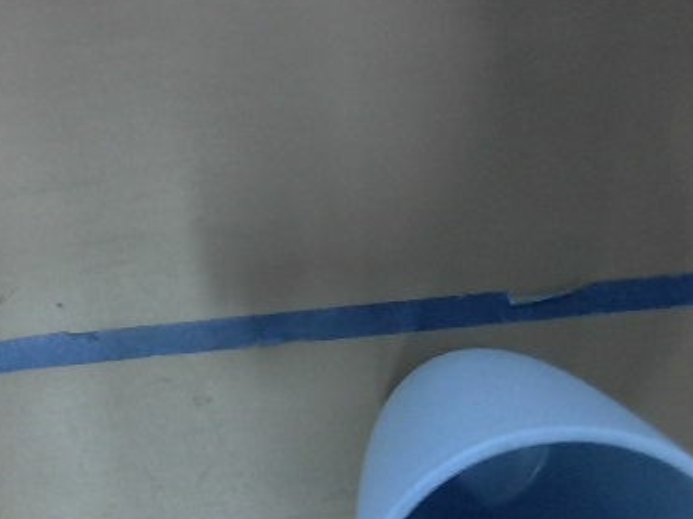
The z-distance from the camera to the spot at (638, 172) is 255 millimeters.
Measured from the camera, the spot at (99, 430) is 263 millimeters away.
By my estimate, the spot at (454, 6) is 247 millimeters from the camera.
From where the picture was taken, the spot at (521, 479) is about 266 millimeters away.
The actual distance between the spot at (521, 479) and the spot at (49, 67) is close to 186 millimeters.
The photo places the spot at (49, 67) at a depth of 246 millimeters.
